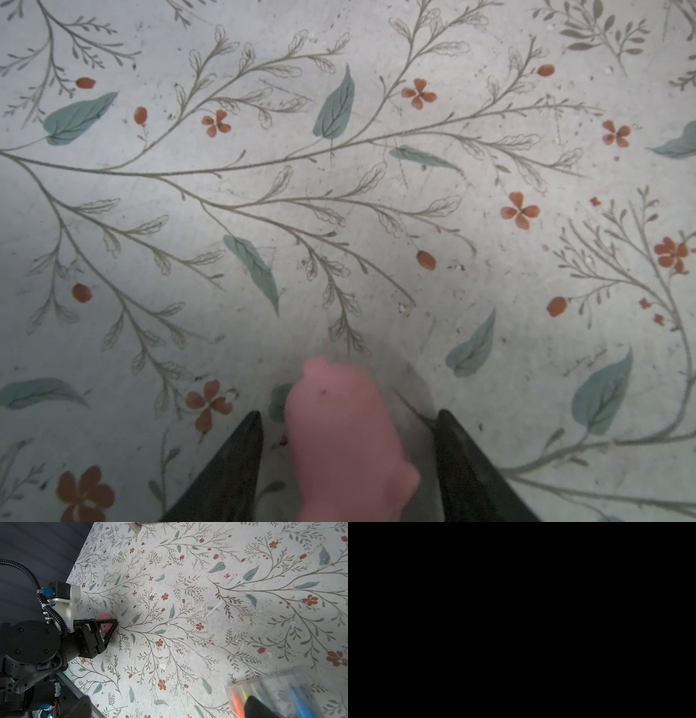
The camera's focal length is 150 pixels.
What distance along the pointing axis separates the jaws from the marker pack near (290, 708), in cm?
=> 5.5 centimeters
Sideways, where's the marker pack near (290, 708) compared to the fingertips, in cm?
=> right 14.8 centimeters
How far above or below the gripper's pointing line does the marker pack near (290, 708) sit in the in-hand camera, in cm?
=> down 8.8 centimeters
